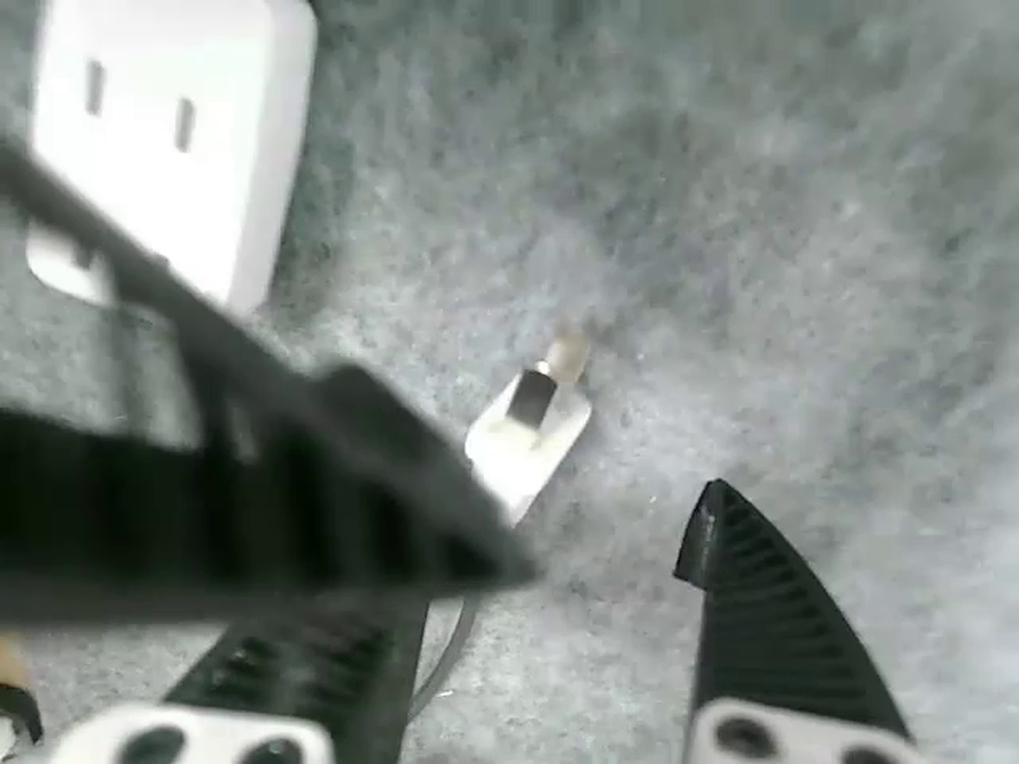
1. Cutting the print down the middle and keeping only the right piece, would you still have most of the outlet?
no
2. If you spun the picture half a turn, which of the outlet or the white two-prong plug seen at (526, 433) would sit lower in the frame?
the outlet
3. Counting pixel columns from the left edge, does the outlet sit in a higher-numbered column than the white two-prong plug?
no
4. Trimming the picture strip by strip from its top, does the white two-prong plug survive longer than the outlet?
yes
